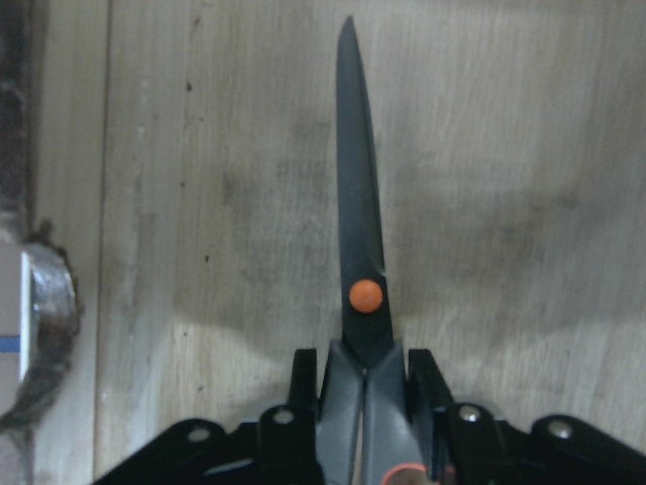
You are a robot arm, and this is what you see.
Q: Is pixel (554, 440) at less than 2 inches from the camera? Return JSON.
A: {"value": false}
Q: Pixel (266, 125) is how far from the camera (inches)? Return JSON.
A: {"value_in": 6.0}
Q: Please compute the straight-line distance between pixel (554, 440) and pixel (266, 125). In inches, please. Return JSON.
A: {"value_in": 4.6}
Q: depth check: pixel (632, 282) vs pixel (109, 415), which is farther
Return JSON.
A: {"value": "pixel (632, 282)"}
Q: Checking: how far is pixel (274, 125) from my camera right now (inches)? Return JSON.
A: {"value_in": 6.0}
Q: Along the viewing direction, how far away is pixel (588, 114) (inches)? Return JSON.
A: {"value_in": 6.1}
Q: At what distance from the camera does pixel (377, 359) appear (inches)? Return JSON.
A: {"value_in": 5.7}
